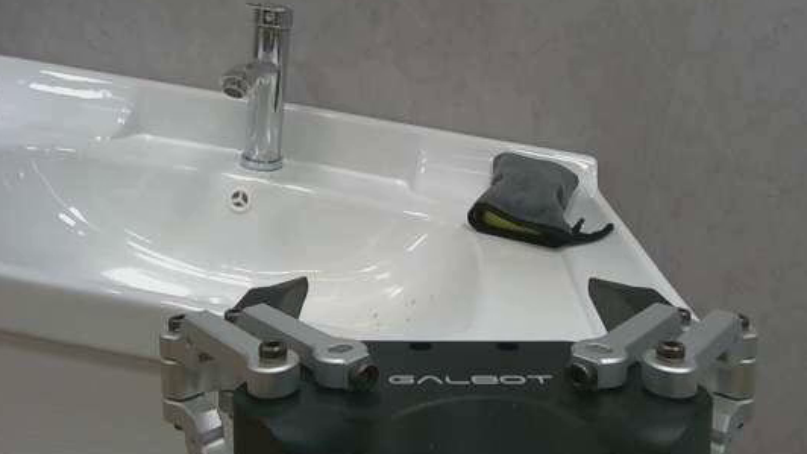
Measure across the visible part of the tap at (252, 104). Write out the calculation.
Physical size ≈ 19.4 cm
Endpoints: (247, 168), (260, 3)
Size in pixels = √((260 − 247)² + (168 − 3)²) = 166 px
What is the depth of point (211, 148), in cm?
74.9
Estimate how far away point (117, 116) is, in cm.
73.8
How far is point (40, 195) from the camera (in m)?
0.63
